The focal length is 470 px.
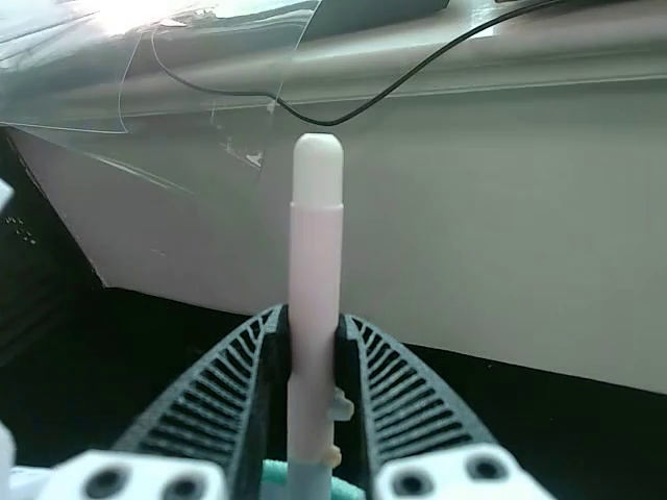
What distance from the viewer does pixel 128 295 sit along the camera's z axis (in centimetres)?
66.2

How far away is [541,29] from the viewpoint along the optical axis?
20.9 cm

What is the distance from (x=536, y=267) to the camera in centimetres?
32.6

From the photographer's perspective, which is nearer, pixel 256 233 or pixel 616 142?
pixel 616 142

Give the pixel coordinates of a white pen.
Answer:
(315, 302)

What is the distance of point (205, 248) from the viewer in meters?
0.50

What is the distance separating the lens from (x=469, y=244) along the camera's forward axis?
0.34 m

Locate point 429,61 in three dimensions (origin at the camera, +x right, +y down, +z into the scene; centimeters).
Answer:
(4.1, -9.0, 22.6)

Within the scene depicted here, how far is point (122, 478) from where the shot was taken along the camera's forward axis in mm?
72

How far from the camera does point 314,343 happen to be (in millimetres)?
128

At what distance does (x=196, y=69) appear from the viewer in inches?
11.54

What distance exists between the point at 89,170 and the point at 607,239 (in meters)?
0.48

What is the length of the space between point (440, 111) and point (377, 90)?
0.167 ft

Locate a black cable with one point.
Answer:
(415, 70)

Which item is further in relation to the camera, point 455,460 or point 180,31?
point 180,31

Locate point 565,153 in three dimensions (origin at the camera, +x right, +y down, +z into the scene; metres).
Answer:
(0.123, -0.054, 0.264)

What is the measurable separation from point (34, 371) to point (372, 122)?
1.715 feet

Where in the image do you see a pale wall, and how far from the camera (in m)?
[500,240], 0.324 m

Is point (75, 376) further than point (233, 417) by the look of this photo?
Yes

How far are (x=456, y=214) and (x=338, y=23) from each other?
0.14 m
